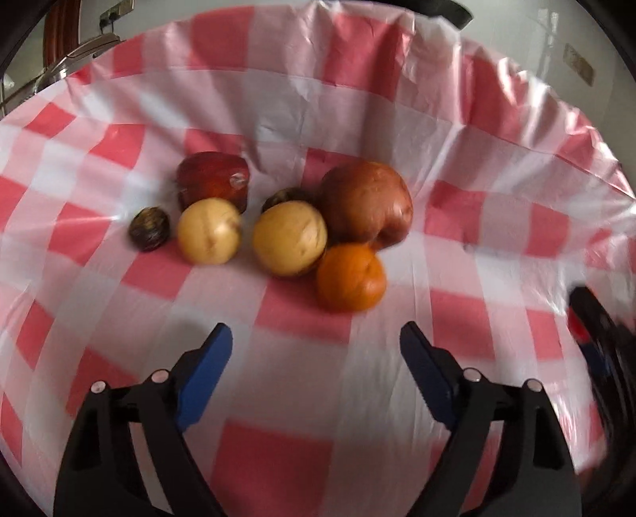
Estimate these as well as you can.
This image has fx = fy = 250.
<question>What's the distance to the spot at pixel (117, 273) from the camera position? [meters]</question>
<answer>0.145 m</answer>
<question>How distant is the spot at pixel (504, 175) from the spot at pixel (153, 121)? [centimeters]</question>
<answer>31.5 cm</answer>
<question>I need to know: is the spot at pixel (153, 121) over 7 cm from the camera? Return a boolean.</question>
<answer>True</answer>
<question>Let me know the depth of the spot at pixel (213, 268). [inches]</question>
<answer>6.3 in</answer>
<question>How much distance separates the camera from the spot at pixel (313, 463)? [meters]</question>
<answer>0.091 m</answer>
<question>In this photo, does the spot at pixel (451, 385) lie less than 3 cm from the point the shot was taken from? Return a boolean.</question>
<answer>False</answer>
